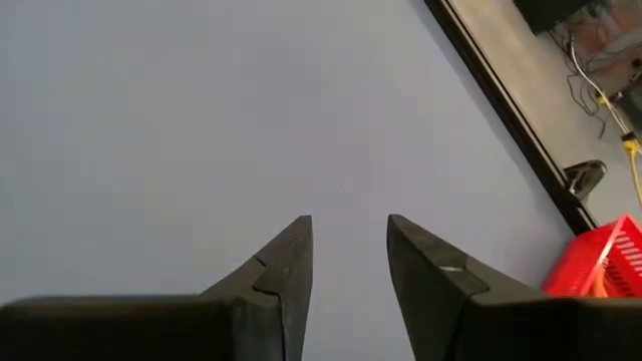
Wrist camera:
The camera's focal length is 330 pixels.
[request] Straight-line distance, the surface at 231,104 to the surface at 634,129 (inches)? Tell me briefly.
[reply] Close to 129.1 inches.
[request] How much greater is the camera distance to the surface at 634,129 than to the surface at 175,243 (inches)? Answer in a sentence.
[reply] I'd say 87.3 inches.
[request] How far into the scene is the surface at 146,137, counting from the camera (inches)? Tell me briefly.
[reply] Approximately 9.0 inches.
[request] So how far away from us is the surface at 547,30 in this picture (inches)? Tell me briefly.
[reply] 92.8 inches, roughly.
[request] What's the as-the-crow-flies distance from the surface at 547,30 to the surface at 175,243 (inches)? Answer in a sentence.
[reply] I'd say 117.8 inches.
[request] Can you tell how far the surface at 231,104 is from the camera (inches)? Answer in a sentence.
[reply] It's 10.3 inches away.
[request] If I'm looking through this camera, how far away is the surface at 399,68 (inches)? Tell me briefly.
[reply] Somewhere near 14.0 inches.
